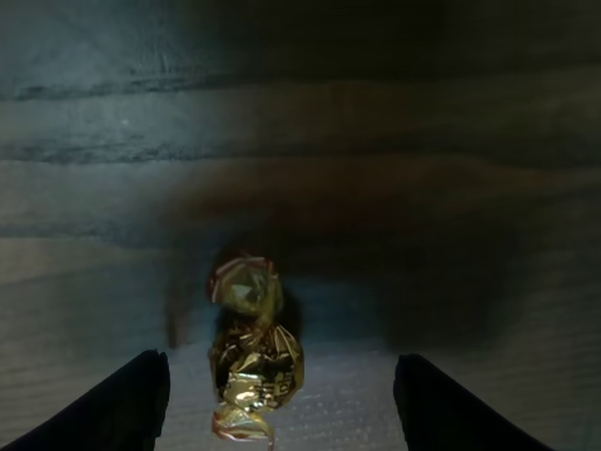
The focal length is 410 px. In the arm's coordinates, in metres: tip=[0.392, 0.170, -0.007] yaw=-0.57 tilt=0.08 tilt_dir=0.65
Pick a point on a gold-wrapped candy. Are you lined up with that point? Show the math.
Gold-wrapped candy: at (252, 341)
Going straight down, the gripper lands at: (288, 355)
Error right in the image ≈ -0.008 m
Error up in the image ≈ 0.008 m
Image right, in the arm's axes = (cos(yaw), sin(yaw)) = (cos(-0.57), sin(-0.57)) = (0.842, -0.540)
Image up, in the arm's axes = (-sin(yaw), cos(yaw)) = (0.540, 0.842)
Move = error right × image right + error up × image up = -0.008 × (0.842, -0.540) + 0.008 × (0.540, 0.842) = (-0.002, 0.011) m
Goal = tip + move = (0.392, 0.170) + (-0.002, 0.011) = (0.390, 0.181) m
Length of the move = √((-0.002)² + 0.011²) = 0.011 m
Lined up (within 0.02 m)? 0.011 < 0.02, so yes
